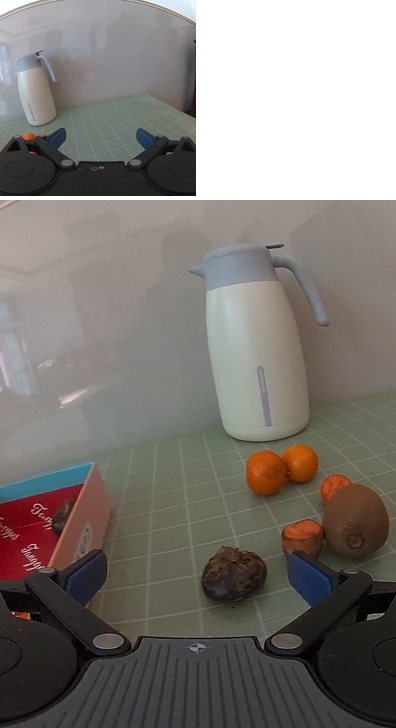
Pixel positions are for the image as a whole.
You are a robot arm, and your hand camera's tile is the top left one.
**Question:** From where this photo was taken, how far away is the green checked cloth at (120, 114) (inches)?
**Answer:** About 15.7in.

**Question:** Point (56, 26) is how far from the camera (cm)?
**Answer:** About 41.1cm.

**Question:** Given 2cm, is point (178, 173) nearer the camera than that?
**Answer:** No.

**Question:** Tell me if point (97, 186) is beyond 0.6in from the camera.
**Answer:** Yes.

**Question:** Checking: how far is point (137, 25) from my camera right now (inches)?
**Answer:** About 19.4in.

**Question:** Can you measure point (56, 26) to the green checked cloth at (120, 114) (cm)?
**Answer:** About 45.3cm.

